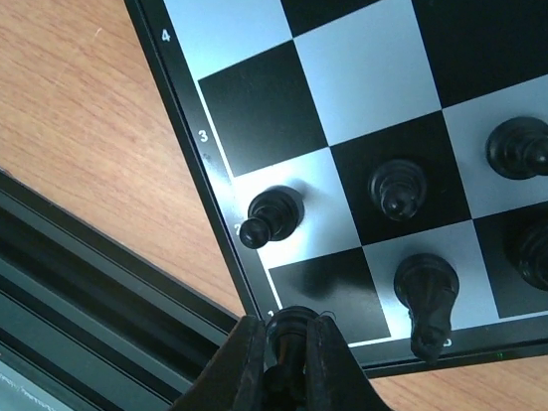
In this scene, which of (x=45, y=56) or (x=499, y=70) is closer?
(x=499, y=70)

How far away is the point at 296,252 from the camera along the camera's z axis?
12.4 centimetres

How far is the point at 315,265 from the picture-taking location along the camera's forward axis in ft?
0.41

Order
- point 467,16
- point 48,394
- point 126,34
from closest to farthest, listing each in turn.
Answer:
point 467,16
point 126,34
point 48,394

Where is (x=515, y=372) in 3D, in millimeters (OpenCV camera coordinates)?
(84, 58, 132)

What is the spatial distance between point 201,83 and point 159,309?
0.321ft

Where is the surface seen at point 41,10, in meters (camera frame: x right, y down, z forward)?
(-0.086, -0.072, 0.144)

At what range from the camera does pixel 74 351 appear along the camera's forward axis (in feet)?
0.61

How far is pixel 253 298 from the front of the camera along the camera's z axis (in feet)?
0.44

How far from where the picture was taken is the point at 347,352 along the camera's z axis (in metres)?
0.07

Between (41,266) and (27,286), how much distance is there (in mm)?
16

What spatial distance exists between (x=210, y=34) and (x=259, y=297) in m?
0.08

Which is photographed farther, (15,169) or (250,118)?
(15,169)

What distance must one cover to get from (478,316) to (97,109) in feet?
0.49

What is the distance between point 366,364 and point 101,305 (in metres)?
0.12

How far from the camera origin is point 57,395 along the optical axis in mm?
197

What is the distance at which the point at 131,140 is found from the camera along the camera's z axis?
0.15 meters

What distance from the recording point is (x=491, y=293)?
0.363ft

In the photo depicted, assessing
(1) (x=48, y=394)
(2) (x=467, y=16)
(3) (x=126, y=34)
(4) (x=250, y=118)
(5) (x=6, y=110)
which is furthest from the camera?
(1) (x=48, y=394)

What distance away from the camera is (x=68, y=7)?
0.14 meters

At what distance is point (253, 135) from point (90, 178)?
79 millimetres

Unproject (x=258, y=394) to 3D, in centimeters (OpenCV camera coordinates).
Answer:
(-0.3, 3.9, 8.0)

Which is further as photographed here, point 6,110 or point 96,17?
point 6,110
